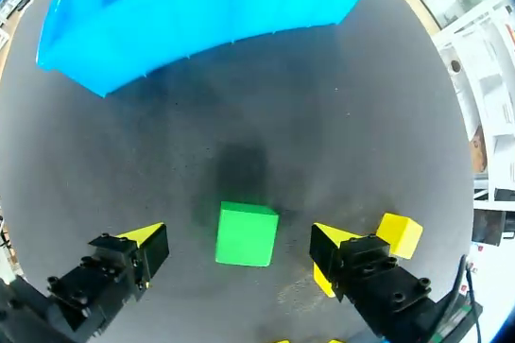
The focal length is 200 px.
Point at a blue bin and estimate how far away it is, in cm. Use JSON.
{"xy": [140, 3], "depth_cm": 6.1}
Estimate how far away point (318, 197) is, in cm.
12.6
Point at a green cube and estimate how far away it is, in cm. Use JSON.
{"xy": [247, 225], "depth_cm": 9.4}
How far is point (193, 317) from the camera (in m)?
0.113
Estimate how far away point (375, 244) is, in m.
0.067
